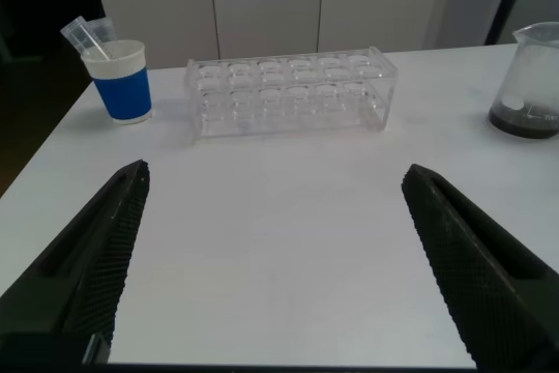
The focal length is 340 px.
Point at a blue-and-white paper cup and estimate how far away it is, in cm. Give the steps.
Pixel: (118, 74)
Edge pixels: (108, 42), (146, 118)
Size in pixels = sqrt((146 - 108)^2 + (118 - 42)^2) = 85 px
Actual size ≈ 10.8 cm
Depth = focal length * actual size / size in pixels = 340 * 10.8 / 85 = 43.2 cm
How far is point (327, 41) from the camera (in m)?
1.312
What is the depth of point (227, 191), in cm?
34.3
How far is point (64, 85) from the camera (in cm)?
246.2
